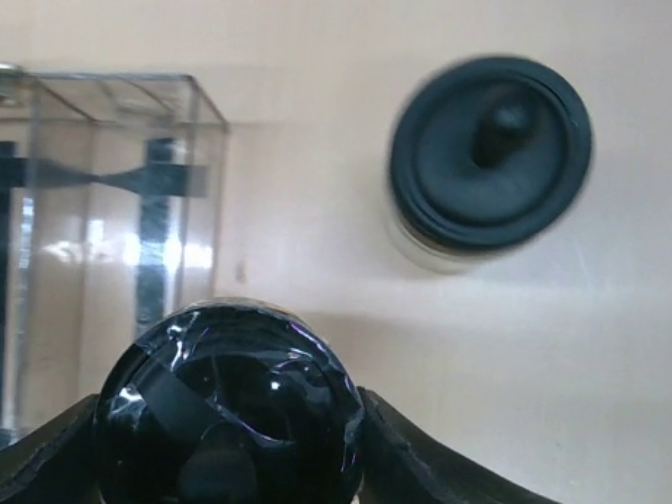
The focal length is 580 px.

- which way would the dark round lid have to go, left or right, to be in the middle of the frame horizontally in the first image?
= left
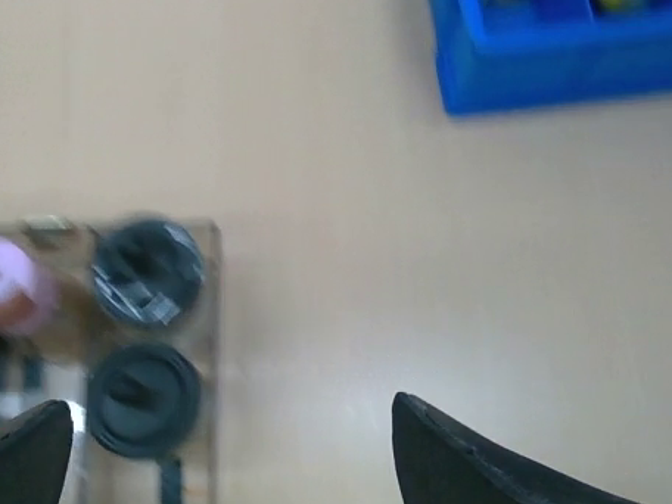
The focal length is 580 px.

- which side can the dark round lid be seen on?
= left
